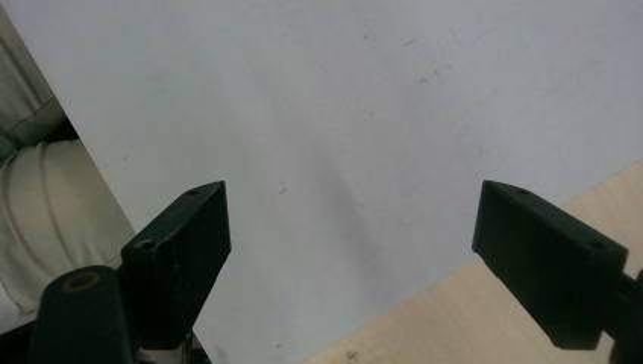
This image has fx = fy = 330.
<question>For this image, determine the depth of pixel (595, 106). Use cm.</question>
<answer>21.0 centimeters</answer>
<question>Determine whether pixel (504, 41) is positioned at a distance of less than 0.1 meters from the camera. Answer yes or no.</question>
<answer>No</answer>
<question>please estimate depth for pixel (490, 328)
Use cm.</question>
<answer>22.9 centimeters</answer>
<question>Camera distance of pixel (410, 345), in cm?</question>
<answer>22.9 centimeters</answer>
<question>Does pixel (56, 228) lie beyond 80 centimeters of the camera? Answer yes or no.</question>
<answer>No</answer>
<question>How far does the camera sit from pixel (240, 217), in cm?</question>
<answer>21.5 centimeters</answer>
